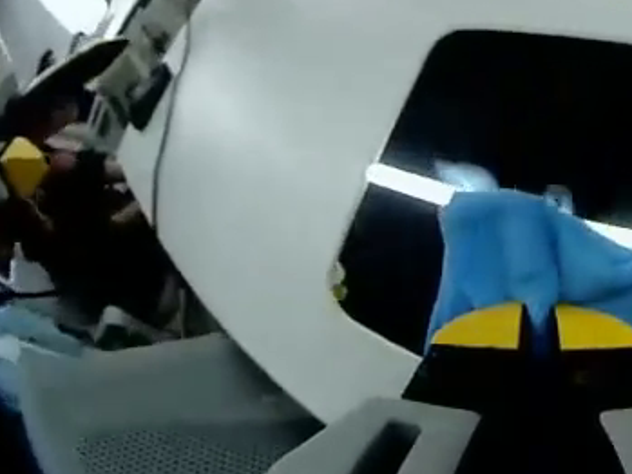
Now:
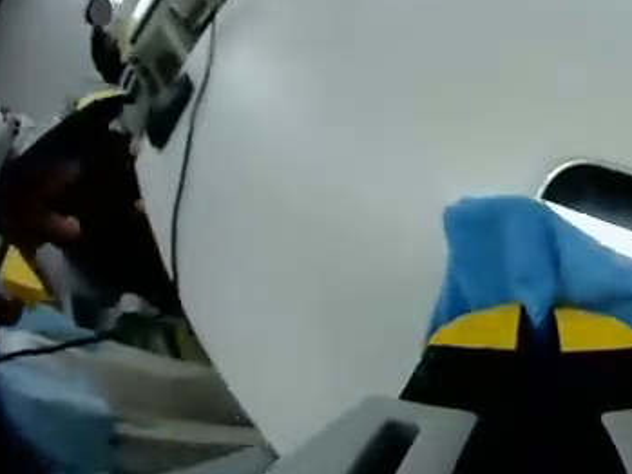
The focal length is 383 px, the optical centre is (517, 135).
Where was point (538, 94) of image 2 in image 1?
[435, 9]
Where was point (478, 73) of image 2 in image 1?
[396, 5]
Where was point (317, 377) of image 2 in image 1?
[267, 248]
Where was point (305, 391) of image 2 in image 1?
[256, 267]
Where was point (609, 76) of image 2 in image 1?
out of view
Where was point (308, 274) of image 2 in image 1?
[266, 168]
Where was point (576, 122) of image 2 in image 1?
[460, 19]
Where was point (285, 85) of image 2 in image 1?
[253, 49]
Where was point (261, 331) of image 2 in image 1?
[225, 231]
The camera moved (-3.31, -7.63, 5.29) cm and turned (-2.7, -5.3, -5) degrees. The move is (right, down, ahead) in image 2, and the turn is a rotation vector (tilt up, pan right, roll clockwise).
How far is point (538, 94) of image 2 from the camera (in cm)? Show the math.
Match in image 1: (435, 9)
Lens distortion: too large to triangulate
Depth ≈ 17.8 cm
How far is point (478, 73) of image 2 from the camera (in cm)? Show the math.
Match in image 1: (396, 5)
Lens distortion: too large to triangulate
Depth ≈ 19.5 cm
